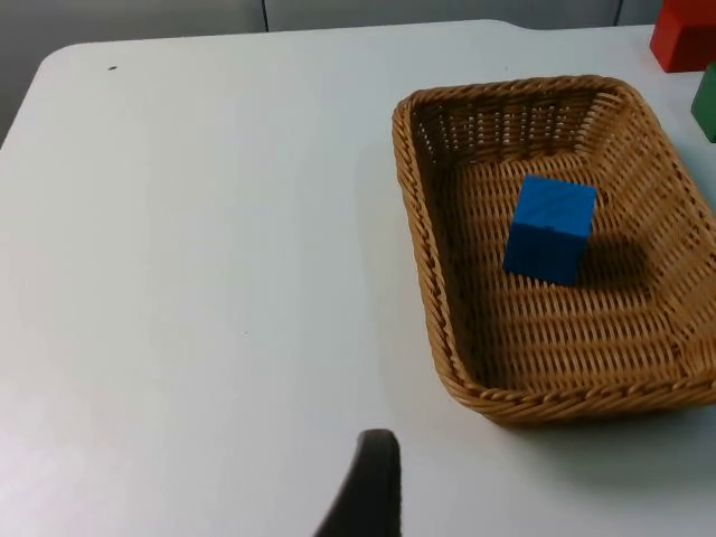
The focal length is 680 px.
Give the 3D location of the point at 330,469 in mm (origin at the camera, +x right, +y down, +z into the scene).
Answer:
(-19, 116, 423)

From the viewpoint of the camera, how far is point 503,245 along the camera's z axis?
527 millimetres

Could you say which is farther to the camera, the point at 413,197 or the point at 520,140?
the point at 520,140

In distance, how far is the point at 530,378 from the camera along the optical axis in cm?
44.9

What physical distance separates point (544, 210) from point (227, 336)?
0.239m

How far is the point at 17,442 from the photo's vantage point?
17.49 inches

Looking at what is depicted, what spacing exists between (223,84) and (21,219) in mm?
238

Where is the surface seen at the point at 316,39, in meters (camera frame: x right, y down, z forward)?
(-0.050, -0.261, 0.747)

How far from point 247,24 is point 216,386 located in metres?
0.510

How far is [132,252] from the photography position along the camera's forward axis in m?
0.550

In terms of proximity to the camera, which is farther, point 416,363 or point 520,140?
point 520,140

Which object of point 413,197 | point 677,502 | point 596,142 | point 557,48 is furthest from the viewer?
point 557,48

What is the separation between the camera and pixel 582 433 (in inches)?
17.03

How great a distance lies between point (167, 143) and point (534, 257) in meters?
0.356

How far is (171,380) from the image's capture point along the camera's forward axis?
1.540 feet

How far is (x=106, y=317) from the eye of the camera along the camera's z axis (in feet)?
1.667

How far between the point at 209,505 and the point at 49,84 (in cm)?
50.3

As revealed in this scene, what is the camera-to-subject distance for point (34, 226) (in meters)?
0.573

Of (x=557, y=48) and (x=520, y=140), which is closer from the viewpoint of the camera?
(x=520, y=140)

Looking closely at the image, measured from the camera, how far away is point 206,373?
0.472m

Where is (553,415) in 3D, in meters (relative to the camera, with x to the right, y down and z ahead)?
(0.105, 0.074, 0.380)

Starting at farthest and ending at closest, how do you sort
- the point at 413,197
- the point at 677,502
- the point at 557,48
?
the point at 557,48 → the point at 413,197 → the point at 677,502

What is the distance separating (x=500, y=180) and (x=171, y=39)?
413mm
